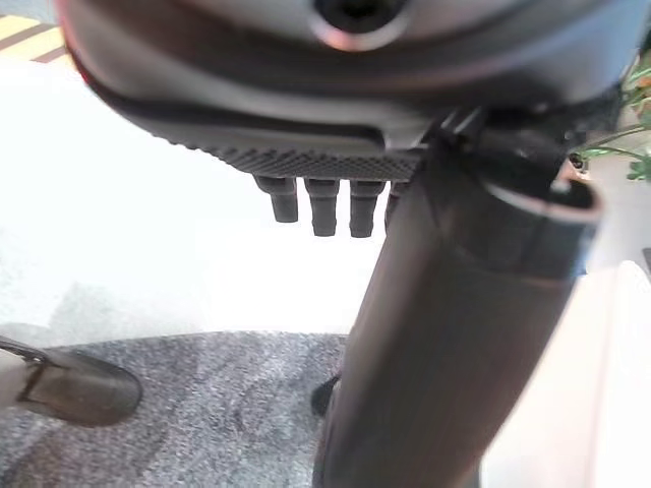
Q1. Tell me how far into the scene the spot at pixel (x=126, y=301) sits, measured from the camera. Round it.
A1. It's 43 cm away.

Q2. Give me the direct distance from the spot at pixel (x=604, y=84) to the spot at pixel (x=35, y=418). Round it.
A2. Close to 54 cm.

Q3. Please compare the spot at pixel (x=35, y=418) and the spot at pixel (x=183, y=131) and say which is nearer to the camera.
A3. The spot at pixel (x=183, y=131) is closest.

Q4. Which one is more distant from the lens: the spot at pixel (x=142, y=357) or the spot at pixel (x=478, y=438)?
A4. The spot at pixel (x=142, y=357) is the more distant one.

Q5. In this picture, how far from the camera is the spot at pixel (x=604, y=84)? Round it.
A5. The camera is 5 cm from the spot at pixel (x=604, y=84).

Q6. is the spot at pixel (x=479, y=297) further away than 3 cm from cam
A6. yes

